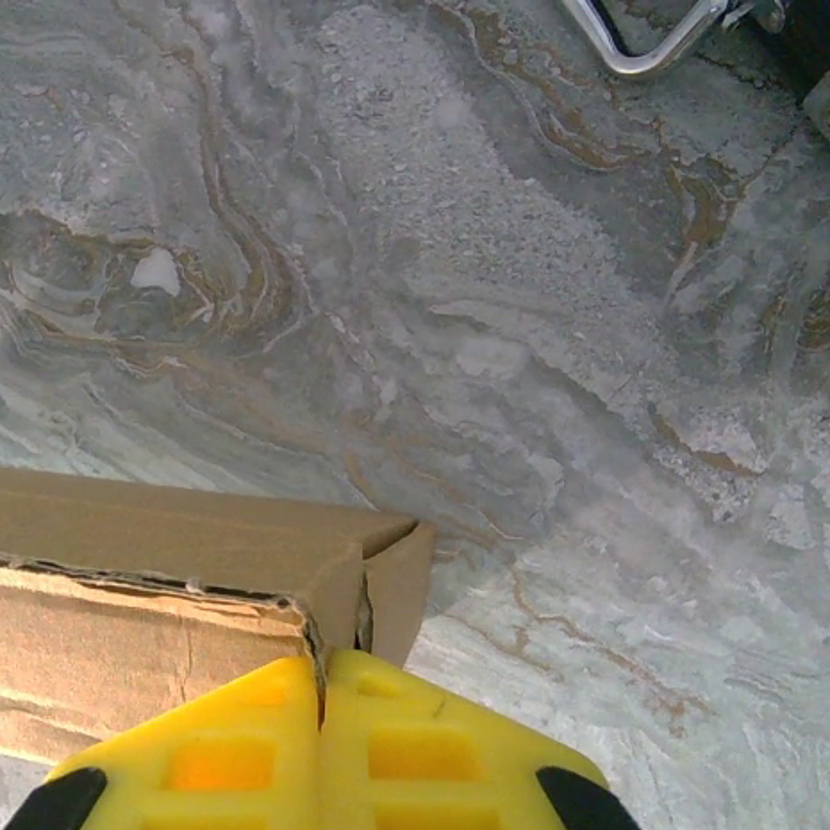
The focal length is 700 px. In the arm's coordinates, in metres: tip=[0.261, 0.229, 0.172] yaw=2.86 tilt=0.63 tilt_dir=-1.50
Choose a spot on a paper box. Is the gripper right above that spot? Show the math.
Paper box: pixel (8, 589)
Going straight down, the gripper lands at: (428, 590)
Gap right in the picture ~ -0.056 m
Gap up in the picture ~ 0.013 m
Picture right, in the arm's axes = (cos(yaw), sin(yaw)) = (cos(2.86), sin(2.86)) = (-0.961, 0.278)
Picture up, in the arm's axes = (-sin(yaw), cos(yaw)) = (-0.278, -0.961)
Move = gap right * picture right + gap up * picture up = -0.056 * (-0.961, 0.278) + 0.013 * (-0.278, -0.961) = (0.050, -0.028) m
Goal = tip + move = (0.261, 0.229) + (0.050, -0.028) = (0.311, 0.201) m
Distance to move = sqrt(0.050**2 + (-0.028)**2) = 0.057 m
Lined up (within 0.02 m)? 0.057 >= 0.02, so no
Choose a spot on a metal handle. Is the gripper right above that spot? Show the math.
Metal handle: pixel (630, 65)
Going straight down, the gripper lands at: (428, 590)
Gap right in the picture ~ 0.076 m
Gap up in the picture ~ 0.174 m
Picture right, in the arm's axes = (cos(yaw), sin(yaw)) = (cos(2.86), sin(2.86)) = (-0.961, 0.278)
Picture up, in the arm's axes = (-sin(yaw), cos(yaw)) = (-0.278, -0.961)
Move = gap right * picture right + gap up * picture up = 0.076 * (-0.961, 0.278) + 0.174 * (-0.278, -0.961) = (-0.121, -0.146) m
Goal = tip + move = (0.261, 0.229) + (-0.121, -0.146) = (0.140, 0.083) m
Distance to move = sqrt((-0.121)**2 + (-0.146)**2) = 0.190 m
Lined up (within 0.02 m)? 0.190 >= 0.02, so no
